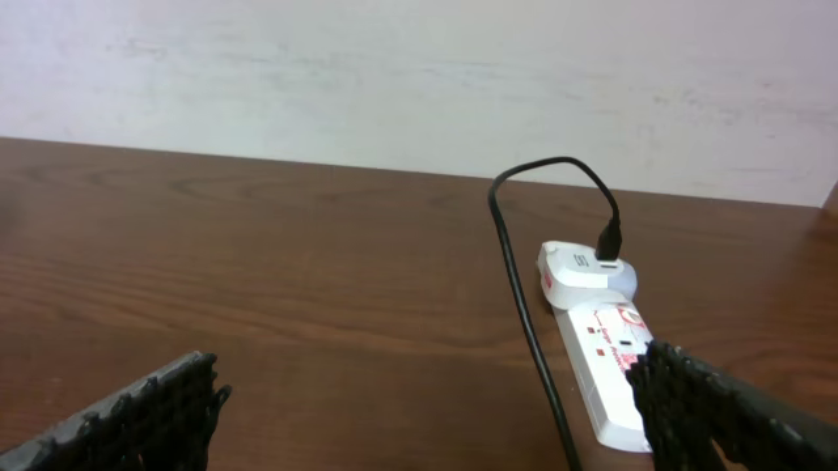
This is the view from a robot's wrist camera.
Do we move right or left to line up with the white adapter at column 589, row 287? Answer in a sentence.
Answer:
Relative to my fingers, the white adapter at column 589, row 287 is on my right.
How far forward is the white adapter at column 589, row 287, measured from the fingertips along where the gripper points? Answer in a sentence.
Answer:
Ignoring sideways offset, the white adapter at column 589, row 287 is ahead of the fingertips along the tool axis by 21.2 centimetres.
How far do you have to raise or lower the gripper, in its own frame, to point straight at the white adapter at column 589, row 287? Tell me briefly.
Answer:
The gripper should go 10.4 centimetres down.
